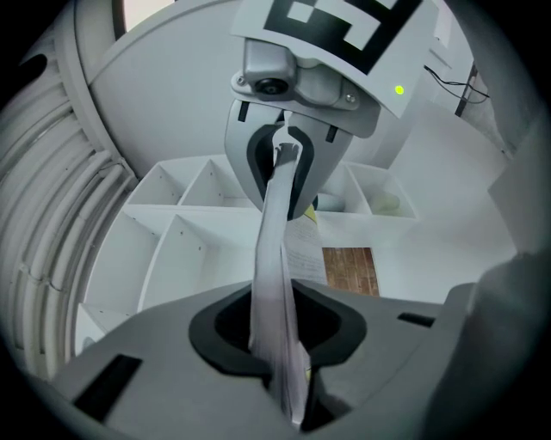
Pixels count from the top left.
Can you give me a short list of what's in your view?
White compartments, ribbed white pipes, gripper parts, a thin pale item, a brown patch
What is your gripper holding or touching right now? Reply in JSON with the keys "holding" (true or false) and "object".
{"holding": true, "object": "thin, pale, flat item"}
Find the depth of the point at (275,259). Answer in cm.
9.4 cm
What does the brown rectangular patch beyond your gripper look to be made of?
It looks like wood, or something with a wood-like surface.
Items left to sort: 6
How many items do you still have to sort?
6 items
